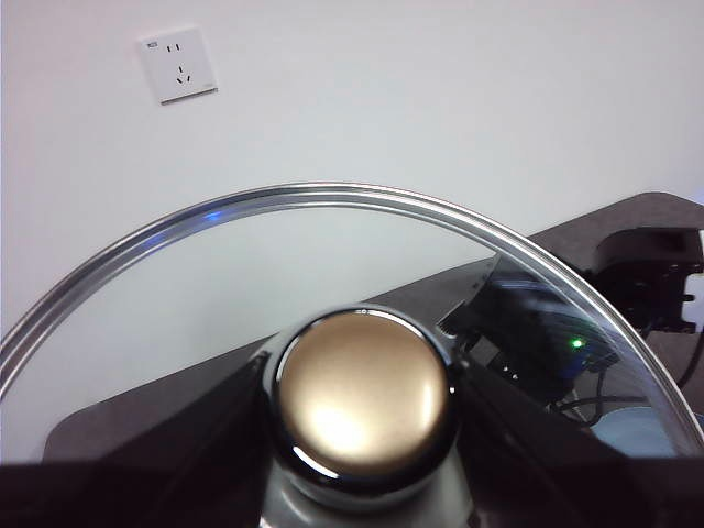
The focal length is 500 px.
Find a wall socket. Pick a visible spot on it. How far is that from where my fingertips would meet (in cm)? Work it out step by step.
Where the fingertips would meet: at (359, 365), depth: about 13.3 cm
Wall socket: at (175, 63), depth: about 71.4 cm
Forward = object depth - fingertip depth = 71.4 - 13.3 = 58.1 cm
Right of the fingertips: about -26.2 cm
Down from the fingertips: about -31.4 cm
Straight-line distance = sqrt(forward^2 + right^2 + down^2) = sqrt(58.1^2 + (-26.2)^2 + (-31.4)^2) = 71.0 cm
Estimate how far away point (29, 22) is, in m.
0.624
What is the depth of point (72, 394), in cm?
88.7
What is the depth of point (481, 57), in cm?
91.4
